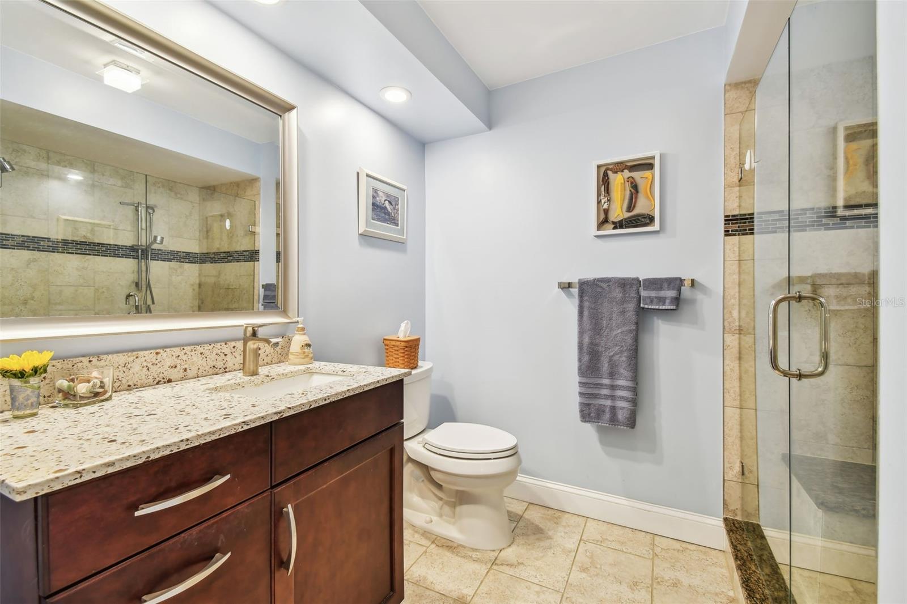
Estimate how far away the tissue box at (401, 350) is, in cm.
205.7
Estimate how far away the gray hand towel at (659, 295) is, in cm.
186.7
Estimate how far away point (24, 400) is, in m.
0.871
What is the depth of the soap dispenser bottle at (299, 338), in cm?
154.0
